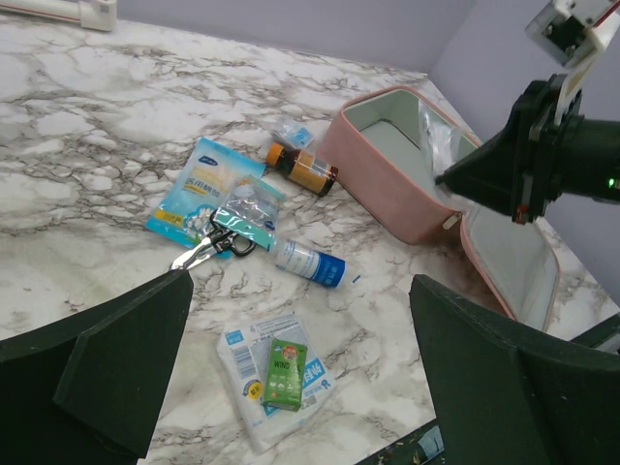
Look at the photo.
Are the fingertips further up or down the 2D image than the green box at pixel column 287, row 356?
up

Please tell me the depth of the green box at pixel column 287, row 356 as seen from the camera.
approximately 353 millimeters

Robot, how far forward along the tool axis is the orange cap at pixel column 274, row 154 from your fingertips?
approximately 336 millimeters

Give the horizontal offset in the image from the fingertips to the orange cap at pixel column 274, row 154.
45 millimeters left

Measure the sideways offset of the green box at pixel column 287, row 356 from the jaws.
17 millimeters left

